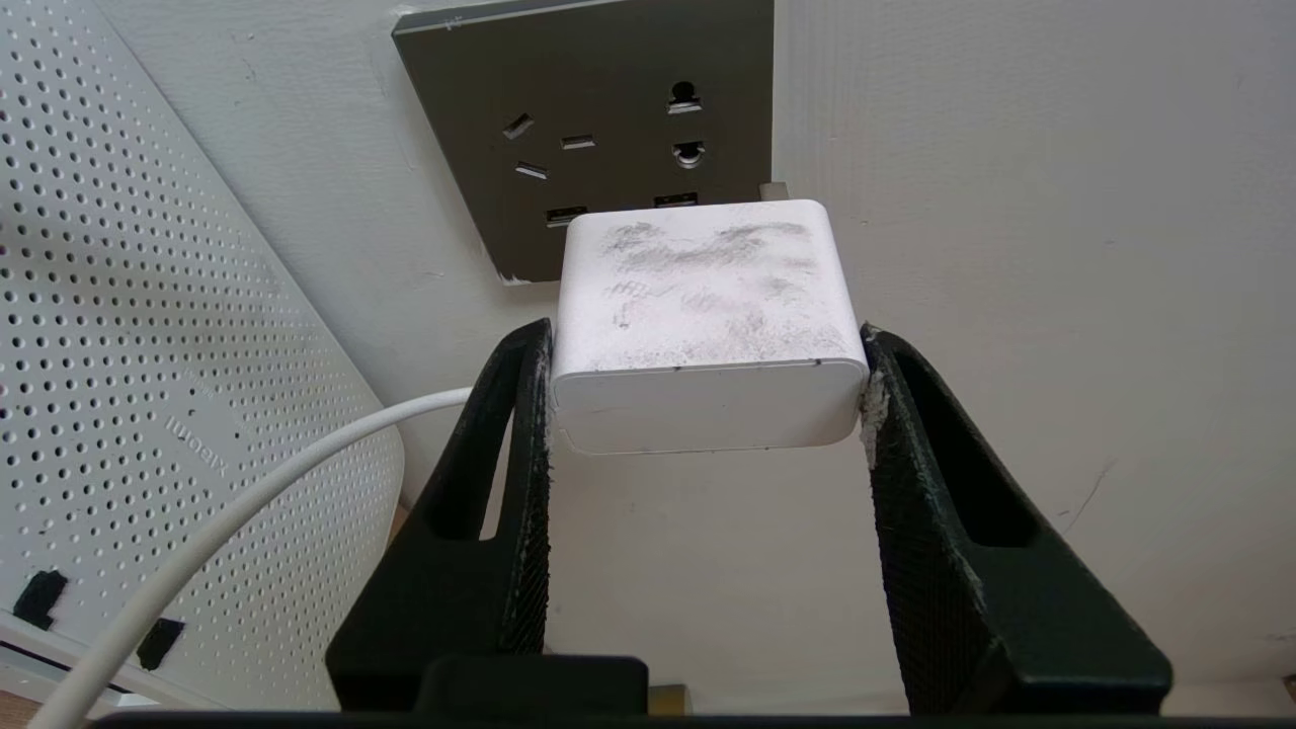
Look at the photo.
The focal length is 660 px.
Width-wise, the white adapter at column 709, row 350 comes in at 5 centimeters.
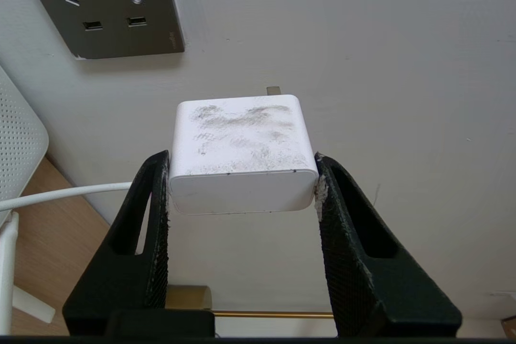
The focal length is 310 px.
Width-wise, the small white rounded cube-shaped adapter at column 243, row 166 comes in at 5 centimeters.
